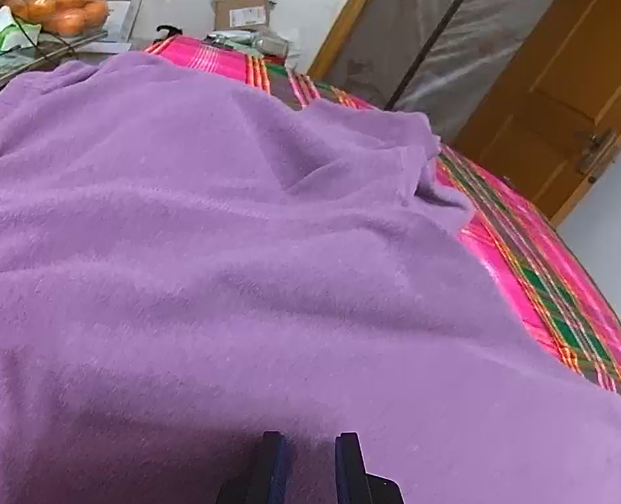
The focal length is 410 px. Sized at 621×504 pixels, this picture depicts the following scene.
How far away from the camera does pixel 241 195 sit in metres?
0.186

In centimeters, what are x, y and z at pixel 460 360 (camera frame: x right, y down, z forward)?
(7.9, 5.5, 19.8)

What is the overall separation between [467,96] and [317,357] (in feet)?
6.846

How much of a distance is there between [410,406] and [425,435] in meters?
0.014

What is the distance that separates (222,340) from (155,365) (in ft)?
0.091

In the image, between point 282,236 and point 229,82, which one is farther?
point 229,82

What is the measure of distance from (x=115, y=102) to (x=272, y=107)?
0.090 m

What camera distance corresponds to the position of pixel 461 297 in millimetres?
201

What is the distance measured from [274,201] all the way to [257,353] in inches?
3.14

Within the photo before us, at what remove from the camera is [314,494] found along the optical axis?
0.113 metres

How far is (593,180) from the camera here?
3.262 ft

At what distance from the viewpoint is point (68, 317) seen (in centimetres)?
11.4

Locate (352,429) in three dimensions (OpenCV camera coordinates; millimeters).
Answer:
(16, 65, 140)

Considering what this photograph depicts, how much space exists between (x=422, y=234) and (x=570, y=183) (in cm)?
115.7

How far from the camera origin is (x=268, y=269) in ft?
0.527

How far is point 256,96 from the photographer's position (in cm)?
22.2

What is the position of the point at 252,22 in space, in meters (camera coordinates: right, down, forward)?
(-0.211, -0.869, 1.336)

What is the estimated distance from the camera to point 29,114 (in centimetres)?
16.9

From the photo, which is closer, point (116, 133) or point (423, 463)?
point (423, 463)

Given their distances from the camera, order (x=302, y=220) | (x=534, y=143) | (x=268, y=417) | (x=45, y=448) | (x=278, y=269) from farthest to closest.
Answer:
(x=534, y=143), (x=302, y=220), (x=278, y=269), (x=268, y=417), (x=45, y=448)

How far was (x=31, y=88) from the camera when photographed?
19.6 centimetres

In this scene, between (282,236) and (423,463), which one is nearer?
(423,463)

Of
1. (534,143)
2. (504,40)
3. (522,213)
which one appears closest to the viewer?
(522,213)
